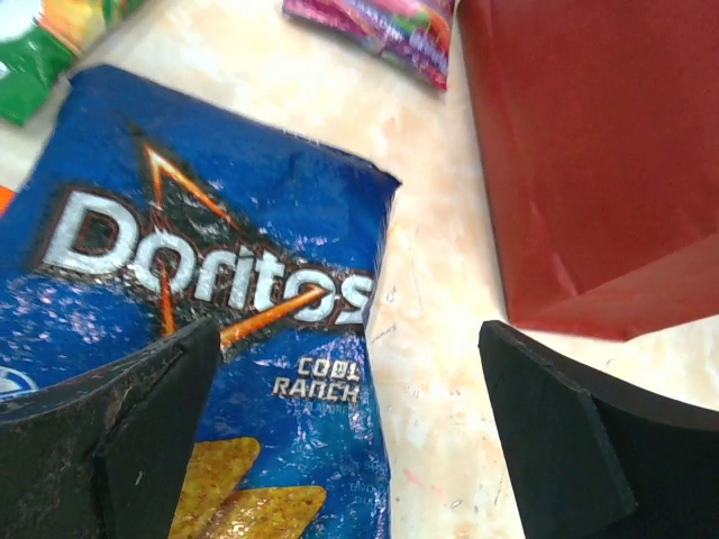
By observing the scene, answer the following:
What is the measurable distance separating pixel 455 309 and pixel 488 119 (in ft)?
0.503

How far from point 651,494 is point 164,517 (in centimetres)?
10.8

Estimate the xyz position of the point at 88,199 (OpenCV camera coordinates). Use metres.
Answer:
(-0.106, -0.029, 0.171)

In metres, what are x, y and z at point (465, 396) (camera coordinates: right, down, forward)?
(0.061, 0.071, 0.253)

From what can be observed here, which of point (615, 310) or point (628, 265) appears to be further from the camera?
point (615, 310)

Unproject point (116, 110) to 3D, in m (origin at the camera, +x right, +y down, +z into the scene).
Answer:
(-0.108, -0.072, 0.193)

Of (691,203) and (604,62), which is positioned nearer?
(691,203)

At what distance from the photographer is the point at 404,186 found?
0.978 ft

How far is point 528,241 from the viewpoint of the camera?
274 millimetres

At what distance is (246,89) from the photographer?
272mm

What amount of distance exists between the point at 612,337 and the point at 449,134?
0.194 meters

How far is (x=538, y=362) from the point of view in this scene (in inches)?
4.24

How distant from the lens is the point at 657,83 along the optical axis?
0.199 m

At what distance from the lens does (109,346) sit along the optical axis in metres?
0.160

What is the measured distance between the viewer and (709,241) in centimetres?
18.7

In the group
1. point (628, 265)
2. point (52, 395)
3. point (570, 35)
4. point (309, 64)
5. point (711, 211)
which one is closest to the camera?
point (52, 395)

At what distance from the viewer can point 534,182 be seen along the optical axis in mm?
273

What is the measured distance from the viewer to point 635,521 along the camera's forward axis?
7.1cm

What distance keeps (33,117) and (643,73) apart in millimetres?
290

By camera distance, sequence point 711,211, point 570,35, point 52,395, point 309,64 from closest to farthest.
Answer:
1. point 52,395
2. point 711,211
3. point 570,35
4. point 309,64

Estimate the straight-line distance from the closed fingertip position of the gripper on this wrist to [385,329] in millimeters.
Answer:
101

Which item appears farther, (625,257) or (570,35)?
(570,35)

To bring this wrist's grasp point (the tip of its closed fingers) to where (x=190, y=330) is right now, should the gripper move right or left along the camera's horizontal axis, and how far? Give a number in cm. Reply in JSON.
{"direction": "left", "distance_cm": 4.8}

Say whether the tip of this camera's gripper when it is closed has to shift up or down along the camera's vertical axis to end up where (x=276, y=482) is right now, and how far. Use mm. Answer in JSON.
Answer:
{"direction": "down", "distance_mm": 60}

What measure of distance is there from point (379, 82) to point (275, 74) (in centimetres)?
8.2

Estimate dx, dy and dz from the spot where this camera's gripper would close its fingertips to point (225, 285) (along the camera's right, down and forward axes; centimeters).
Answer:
(-5.3, -1.5, 3.6)

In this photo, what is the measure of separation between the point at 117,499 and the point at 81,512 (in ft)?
0.039
